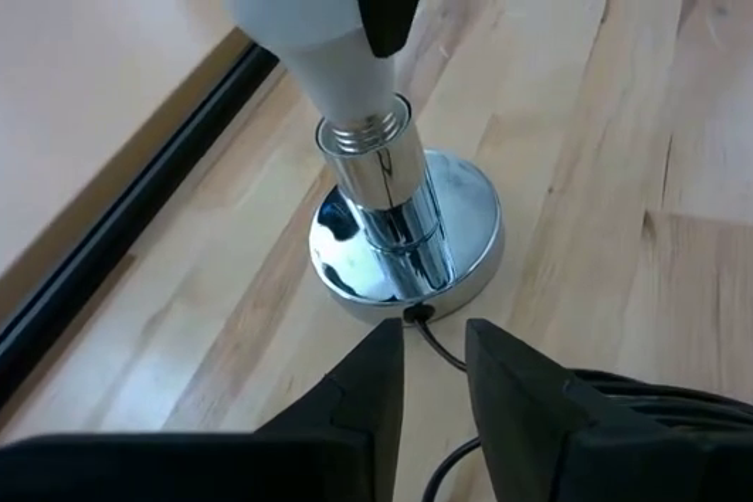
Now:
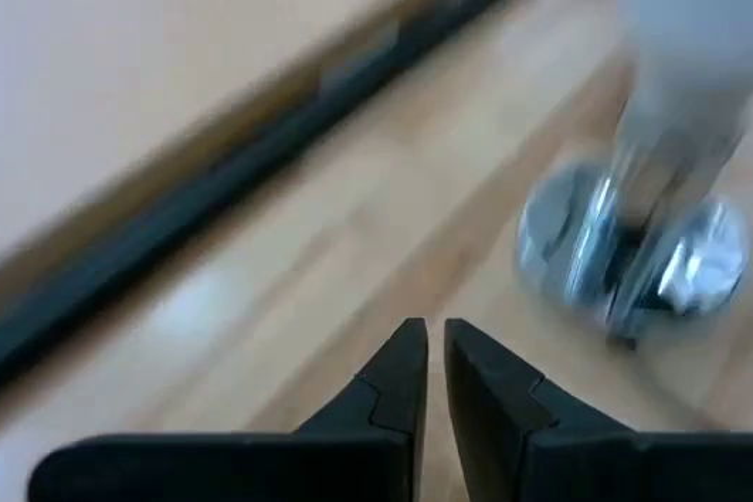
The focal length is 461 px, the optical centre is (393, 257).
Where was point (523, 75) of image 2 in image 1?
hidden
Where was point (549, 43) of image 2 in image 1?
hidden
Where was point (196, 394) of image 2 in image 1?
hidden
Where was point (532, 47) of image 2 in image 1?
hidden
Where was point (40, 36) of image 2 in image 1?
out of view
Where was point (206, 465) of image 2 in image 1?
on the gripper
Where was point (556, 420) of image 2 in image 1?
on the gripper
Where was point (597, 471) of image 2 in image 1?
on the gripper
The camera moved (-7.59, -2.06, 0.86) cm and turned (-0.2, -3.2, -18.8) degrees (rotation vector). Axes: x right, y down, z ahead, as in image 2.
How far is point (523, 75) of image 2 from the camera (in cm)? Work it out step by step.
Match in image 1: hidden, so can't triangulate
Estimated depth ≈ 35.4 cm
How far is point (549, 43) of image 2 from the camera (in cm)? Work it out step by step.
Match in image 1: hidden, so can't triangulate
Estimated depth ≈ 38.1 cm
